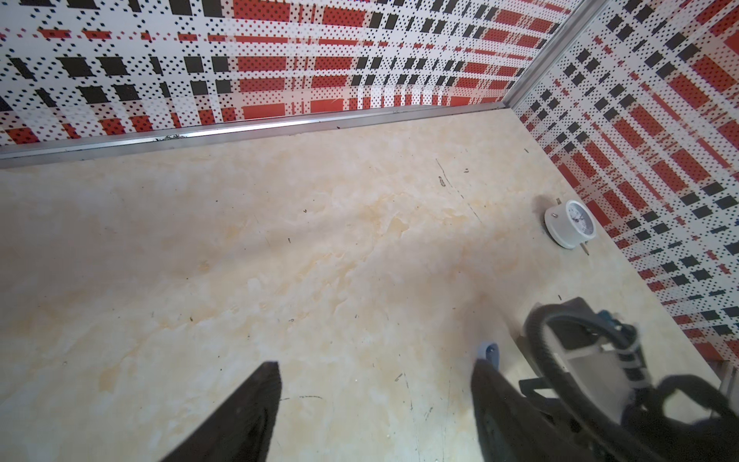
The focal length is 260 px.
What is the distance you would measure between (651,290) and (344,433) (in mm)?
705

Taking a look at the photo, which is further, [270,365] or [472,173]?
[472,173]

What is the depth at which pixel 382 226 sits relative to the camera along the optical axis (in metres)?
0.40

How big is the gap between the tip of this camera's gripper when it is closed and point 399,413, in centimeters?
25.5

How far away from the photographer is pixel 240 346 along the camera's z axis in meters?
0.28

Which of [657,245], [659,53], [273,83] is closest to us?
[273,83]

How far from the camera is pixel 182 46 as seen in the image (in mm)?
313

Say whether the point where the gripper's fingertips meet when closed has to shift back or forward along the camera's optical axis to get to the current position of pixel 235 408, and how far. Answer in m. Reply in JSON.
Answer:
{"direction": "back", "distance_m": 0.023}

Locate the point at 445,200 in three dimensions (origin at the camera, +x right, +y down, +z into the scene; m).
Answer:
(0.128, -0.046, 0.474)

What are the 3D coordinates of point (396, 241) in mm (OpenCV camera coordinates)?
(33, 20, 401)

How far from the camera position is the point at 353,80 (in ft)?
1.59

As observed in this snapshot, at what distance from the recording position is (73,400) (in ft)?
0.73

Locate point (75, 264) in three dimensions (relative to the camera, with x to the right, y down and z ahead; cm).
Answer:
(-30.1, 3.5, 26.0)

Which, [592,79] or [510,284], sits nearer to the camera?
[510,284]

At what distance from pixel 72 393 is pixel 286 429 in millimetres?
184

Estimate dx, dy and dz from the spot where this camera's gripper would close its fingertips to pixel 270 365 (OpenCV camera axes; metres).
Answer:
(-0.037, -0.005, -0.001)

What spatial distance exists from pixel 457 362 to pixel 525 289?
0.19 meters

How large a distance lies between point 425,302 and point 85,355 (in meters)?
0.36

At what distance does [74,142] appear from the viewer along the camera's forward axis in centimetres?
32.2

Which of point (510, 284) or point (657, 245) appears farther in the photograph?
point (657, 245)

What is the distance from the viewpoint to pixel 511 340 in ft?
1.29

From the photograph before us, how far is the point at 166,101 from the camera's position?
358 mm

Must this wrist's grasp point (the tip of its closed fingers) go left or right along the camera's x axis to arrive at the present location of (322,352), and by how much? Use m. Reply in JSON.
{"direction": "left", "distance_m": 0.060}

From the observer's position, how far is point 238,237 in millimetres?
324

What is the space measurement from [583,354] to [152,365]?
391mm

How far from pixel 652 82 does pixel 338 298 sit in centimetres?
75.3

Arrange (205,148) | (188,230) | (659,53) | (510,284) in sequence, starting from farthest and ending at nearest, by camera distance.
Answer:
(659,53), (510,284), (205,148), (188,230)
